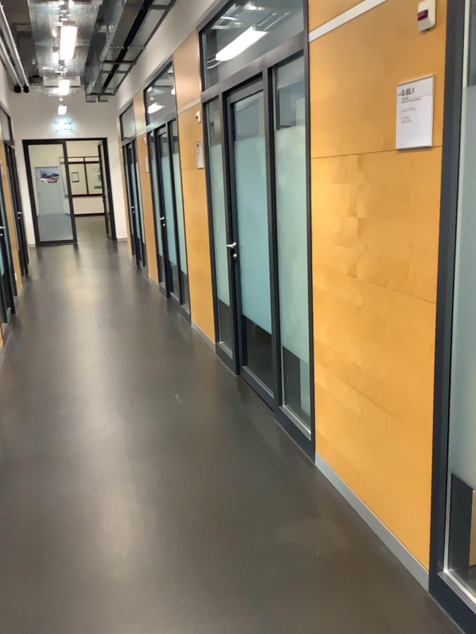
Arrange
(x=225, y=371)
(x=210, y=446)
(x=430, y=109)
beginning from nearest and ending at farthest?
(x=430, y=109) → (x=210, y=446) → (x=225, y=371)

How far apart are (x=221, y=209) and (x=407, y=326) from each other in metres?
2.92

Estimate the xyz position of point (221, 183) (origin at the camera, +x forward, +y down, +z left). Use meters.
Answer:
(4.81, -1.06, 0.13)

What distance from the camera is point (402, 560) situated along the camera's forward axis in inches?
92.9

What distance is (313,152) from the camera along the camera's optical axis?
2625mm

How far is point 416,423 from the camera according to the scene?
2158 mm

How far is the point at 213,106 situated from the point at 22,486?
10.4 feet

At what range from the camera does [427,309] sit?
6.61ft

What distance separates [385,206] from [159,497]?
5.66ft

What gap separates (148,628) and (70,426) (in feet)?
6.23

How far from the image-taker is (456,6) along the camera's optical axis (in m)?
1.76

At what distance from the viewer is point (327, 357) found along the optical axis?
2883mm

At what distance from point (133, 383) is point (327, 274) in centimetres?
221

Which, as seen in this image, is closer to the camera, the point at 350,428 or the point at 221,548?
the point at 221,548

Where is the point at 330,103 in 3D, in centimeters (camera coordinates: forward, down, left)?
(251, -89, -39)

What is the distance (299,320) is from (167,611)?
1.69 metres

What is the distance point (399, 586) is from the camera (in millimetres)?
2249

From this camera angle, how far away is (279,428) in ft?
11.9

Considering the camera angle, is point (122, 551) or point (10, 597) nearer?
point (10, 597)

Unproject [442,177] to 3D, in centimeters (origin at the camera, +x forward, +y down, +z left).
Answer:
(187, -43, -63)

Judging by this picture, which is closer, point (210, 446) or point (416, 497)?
point (416, 497)

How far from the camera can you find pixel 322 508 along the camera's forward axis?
2.79 metres

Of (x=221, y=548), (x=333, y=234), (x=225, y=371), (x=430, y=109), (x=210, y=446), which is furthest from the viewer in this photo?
(x=225, y=371)
